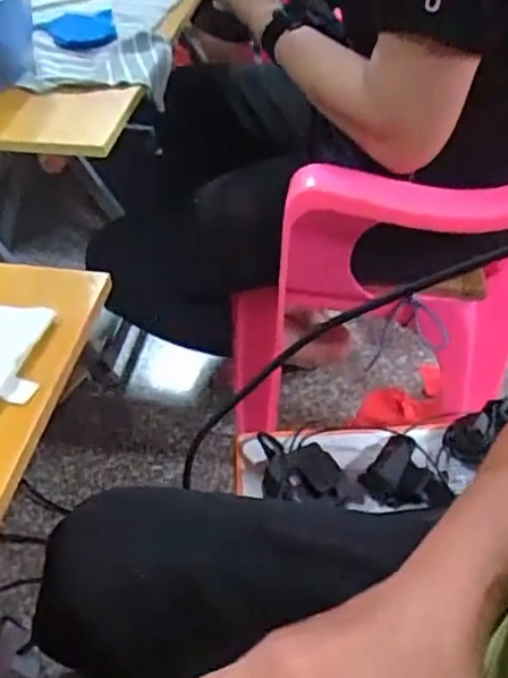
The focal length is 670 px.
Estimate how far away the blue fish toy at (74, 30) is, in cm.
84.1
